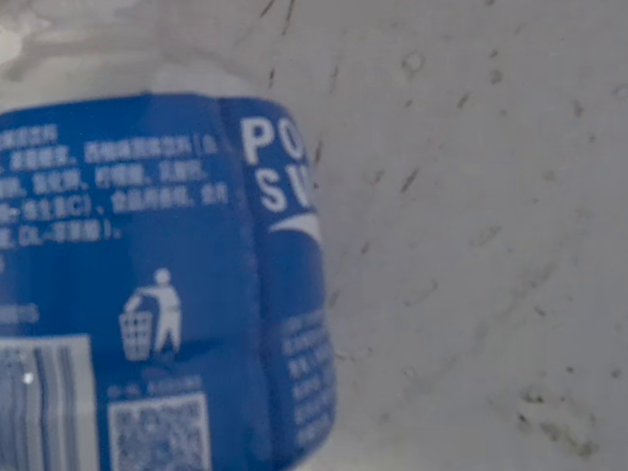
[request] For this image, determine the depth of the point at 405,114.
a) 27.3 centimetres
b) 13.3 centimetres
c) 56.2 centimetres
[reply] b) 13.3 centimetres
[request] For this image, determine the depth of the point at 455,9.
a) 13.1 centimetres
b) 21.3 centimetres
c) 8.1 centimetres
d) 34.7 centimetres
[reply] a) 13.1 centimetres
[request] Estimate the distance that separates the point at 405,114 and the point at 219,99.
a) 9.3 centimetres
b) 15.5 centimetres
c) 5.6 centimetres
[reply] c) 5.6 centimetres
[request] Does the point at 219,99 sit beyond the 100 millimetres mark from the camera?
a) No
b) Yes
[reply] a) No
